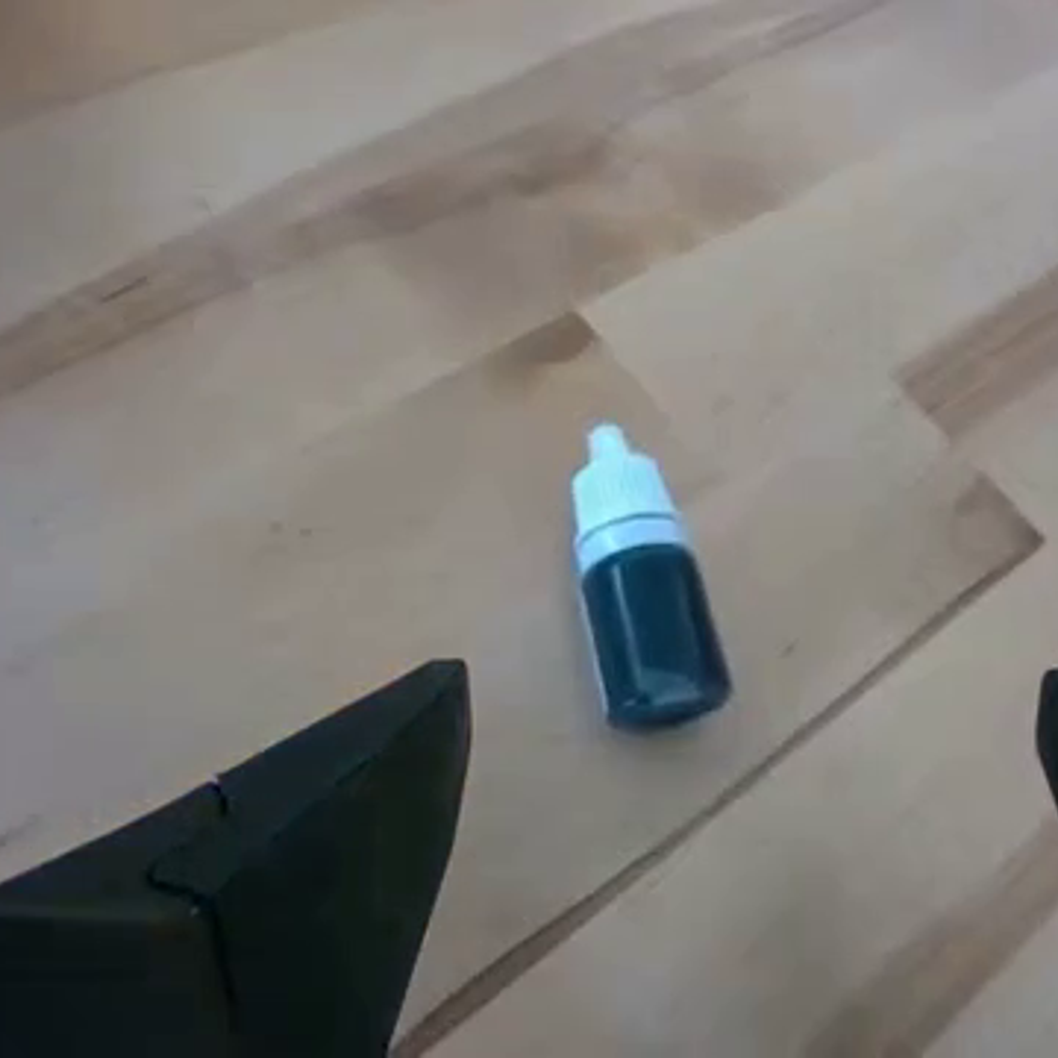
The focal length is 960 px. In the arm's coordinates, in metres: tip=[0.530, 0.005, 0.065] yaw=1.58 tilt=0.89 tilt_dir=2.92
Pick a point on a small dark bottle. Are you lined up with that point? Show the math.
Small dark bottle: pixel (659, 662)
Where the gripper would land if it went straight down: (671, 787)
Offset right in the picture ≈ -0.006 m
Offset up in the picture ≈ 0.014 m
Picture right, in the arm's axes = (cos(yaw), sin(yaw)) = (cos(1.58), sin(1.58)) = (-0.009, 1.000)
Picture up, in the arm's axes = (-sin(yaw), cos(yaw)) = (-1.000, -0.009)
Move = offset right * picture right + offset up * picture up = -0.006 * (-0.009, 1.000) + 0.014 * (-1.000, -0.009) = (-0.014, -0.006) m
Goal = tip + move = (0.530, 0.005) + (-0.014, -0.006) = (0.516, -0.001) m
Length of the move = sqrt((-0.014)^2 + (-0.006)^2) = 0.015 m
Lined up (within 0.02 m)? 0.015 < 0.02, so yes
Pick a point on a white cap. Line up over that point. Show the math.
White cap: pixel (621, 504)
Where the gripper would land if it went straight down: (671, 787)
Offset right in the picture ≈ -0.013 m
Offset up in the picture ≈ 0.038 m
Picture right, in the arm's axes = (cos(yaw), sin(yaw)) = (cos(1.58), sin(1.58)) = (-0.009, 1.000)
Picture up, in the arm's axes = (-sin(yaw), cos(yaw)) = (-1.000, -0.009)
Move = offset right * picture right + offset up * picture up = -0.013 * (-0.009, 1.000) + 0.038 * (-1.000, -0.009) = (-0.038, -0.013) m
Goal = tip + move = (0.530, 0.005) + (-0.038, -0.013) = (0.492, -0.008) m
Length of the move = sqrt((-0.038)^2 + (-0.013)^2) = 0.040 m
Lined up already (within 0.02 m)? 0.040 >= 0.02, so no
